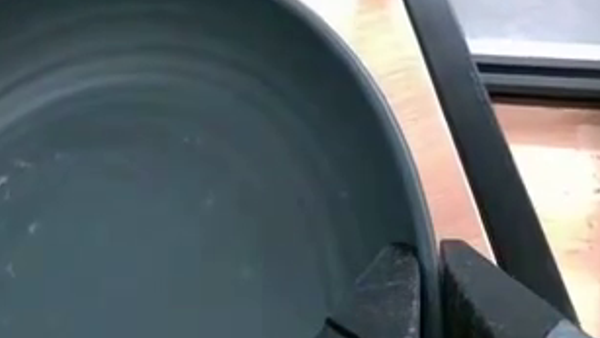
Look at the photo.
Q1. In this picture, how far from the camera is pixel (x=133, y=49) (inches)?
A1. 5.9 in.

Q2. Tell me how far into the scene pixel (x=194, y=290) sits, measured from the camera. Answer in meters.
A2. 0.141 m.

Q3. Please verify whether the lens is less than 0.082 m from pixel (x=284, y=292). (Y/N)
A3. N.

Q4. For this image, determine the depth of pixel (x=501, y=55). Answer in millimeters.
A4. 314 mm.

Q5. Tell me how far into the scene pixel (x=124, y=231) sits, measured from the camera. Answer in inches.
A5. 5.9 in.

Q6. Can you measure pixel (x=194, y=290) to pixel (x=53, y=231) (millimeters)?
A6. 40 mm.

